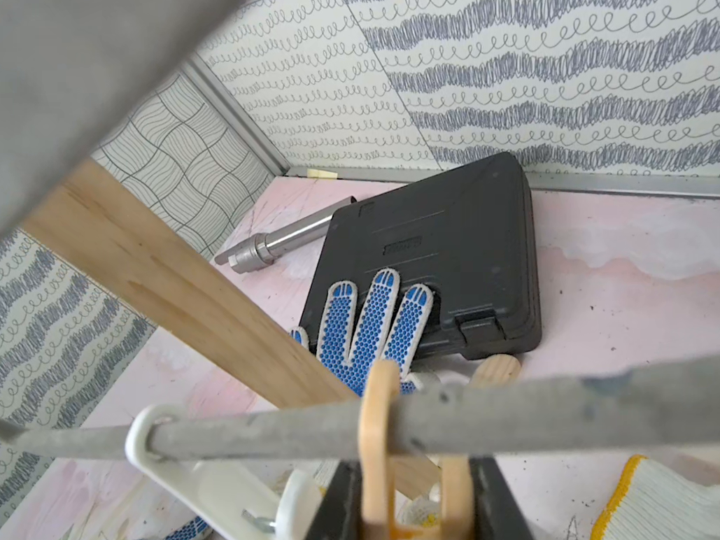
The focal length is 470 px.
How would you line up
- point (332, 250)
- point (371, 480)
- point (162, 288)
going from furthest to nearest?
1. point (332, 250)
2. point (162, 288)
3. point (371, 480)

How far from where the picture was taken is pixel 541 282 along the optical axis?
422 millimetres

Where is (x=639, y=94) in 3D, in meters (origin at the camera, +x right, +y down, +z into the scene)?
(0.242, -0.142, 0.369)

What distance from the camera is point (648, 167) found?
42.7 cm

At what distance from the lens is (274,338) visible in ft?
0.730

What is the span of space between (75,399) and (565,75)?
2.590 ft

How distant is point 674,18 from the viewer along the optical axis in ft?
1.003

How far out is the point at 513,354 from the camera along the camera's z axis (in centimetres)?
39.8

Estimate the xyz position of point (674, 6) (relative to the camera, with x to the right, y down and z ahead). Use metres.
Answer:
(0.228, -0.177, 0.299)

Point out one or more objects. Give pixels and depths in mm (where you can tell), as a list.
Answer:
- orange peg [371,426]: 75 mm
- hanger [455,510]

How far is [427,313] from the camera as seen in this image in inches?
15.85

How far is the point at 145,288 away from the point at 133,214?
2.6 centimetres

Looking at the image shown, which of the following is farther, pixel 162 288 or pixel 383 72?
pixel 383 72

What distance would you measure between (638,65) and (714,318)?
194 millimetres

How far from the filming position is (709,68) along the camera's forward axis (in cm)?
31.9

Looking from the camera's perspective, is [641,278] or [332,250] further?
[332,250]

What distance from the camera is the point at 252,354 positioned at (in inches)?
8.48

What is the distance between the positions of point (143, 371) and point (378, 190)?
414 millimetres
